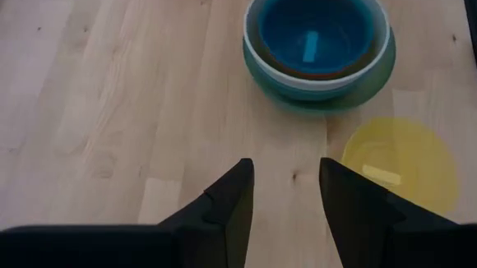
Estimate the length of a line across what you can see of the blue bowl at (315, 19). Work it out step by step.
Physical span ≈ 12.3 cm
Edge pixels: (258, 27), (372, 27)
Span in the image = 372 - 258 = 114 px
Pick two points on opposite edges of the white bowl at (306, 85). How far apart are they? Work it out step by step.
Physical span ≈ 14.9 cm
Edge pixels: (243, 32), (390, 32)
Span in the image = 390 - 243 = 147 px
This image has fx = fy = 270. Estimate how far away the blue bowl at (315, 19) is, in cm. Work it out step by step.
Distance from the camera = focal length · physical span / span in the image = 270 · 12.3 / 114 = 29.1 cm
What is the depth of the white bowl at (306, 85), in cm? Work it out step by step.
Distance from the camera = focal length · physical span / span in the image = 270 · 14.9 / 147 = 27.4 cm
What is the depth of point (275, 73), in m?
0.263
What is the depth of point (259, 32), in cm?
28.1
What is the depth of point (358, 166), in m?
0.323
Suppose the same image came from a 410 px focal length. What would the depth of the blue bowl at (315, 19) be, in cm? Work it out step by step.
Distance from the camera = focal length · physical span / span in the image = 410 · 12.3 / 114 = 44.2 cm
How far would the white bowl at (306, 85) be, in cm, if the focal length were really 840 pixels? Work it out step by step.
Distance from the camera = focal length · physical span / span in the image = 840 · 14.9 / 147 = 85.1 cm
